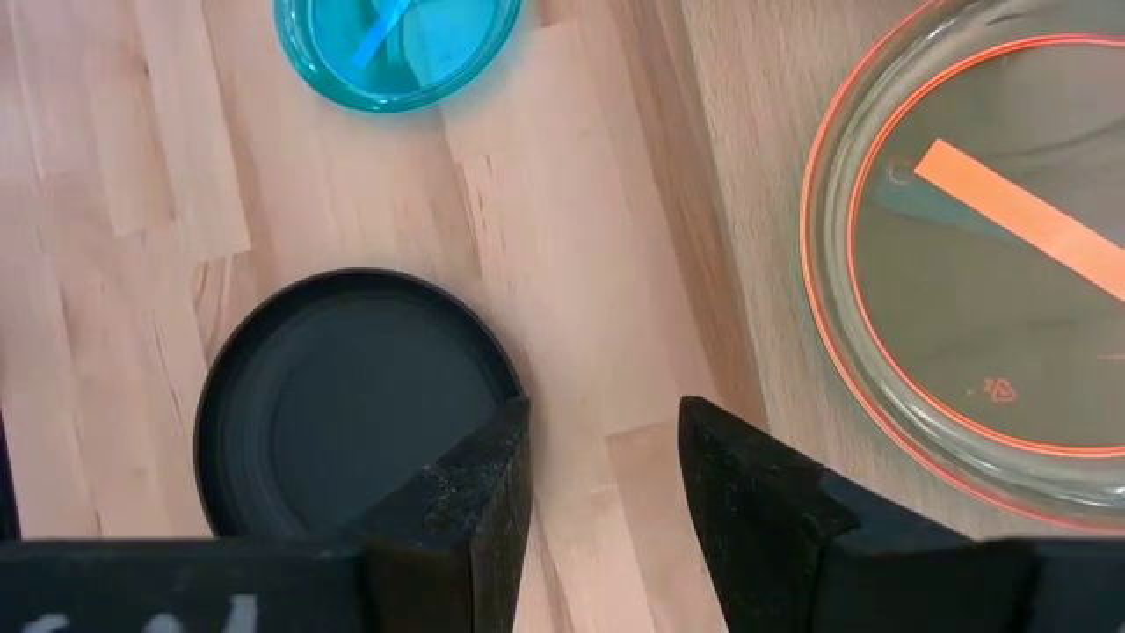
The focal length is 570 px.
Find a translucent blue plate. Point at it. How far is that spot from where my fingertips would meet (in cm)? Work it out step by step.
Where the fingertips would meet: pixel (613, 419), depth ≈ 10.9 cm
Translucent blue plate: pixel (384, 53), depth ≈ 34.7 cm
Ahead = object depth − fingertip depth = 34.7 − 10.9 = 23.8 cm
Right of the fingertips ≈ -11.7 cm
Down from the fingertips ≈ -18.3 cm
Distance = √(ahead² + right² + down²) = √(23.8² + (-11.7)² + (-18.3)²) = 32.2 cm
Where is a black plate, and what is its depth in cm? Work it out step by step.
Position in the image: (361, 371)
Opposite edges: (201, 490), (457, 302)
Apparent size = √((457 − 201)² + (490 − 302)²) = 318 px
Physical size ≈ 18.9 cm
Depth = focal length × physical size ÷ apparent size = 570 × 18.9 ÷ 318 = 33.9 cm
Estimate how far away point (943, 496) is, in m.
0.164
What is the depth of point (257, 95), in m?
0.357
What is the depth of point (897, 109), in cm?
16.4
